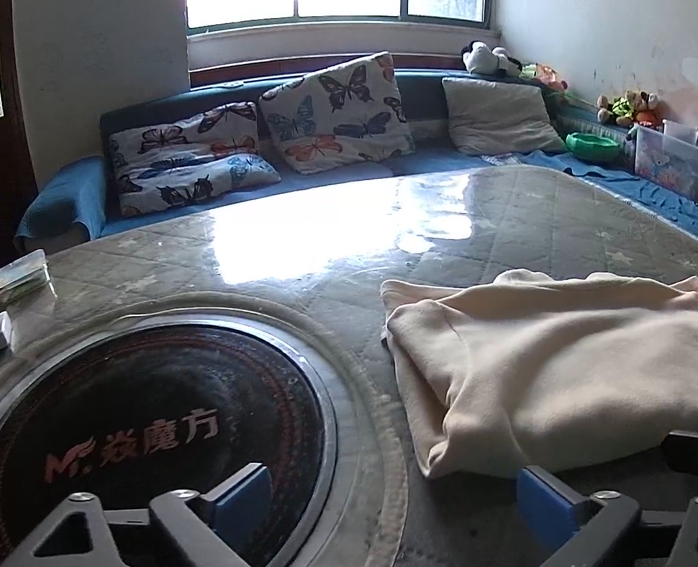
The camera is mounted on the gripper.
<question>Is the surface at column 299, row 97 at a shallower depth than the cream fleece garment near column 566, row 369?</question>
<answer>Nope</answer>
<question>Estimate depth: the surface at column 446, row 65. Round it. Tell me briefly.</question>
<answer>2.5 m, roughly.</answer>
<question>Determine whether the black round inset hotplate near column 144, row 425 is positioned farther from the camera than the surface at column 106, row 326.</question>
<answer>Nope</answer>
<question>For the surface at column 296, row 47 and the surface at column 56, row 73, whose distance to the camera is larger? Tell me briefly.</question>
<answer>The surface at column 296, row 47, by depth.</answer>
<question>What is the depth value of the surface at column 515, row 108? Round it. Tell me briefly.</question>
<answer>Around 2.1 m.</answer>
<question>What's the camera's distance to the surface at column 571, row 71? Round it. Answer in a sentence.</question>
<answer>The camera is 2.3 m from the surface at column 571, row 71.</answer>
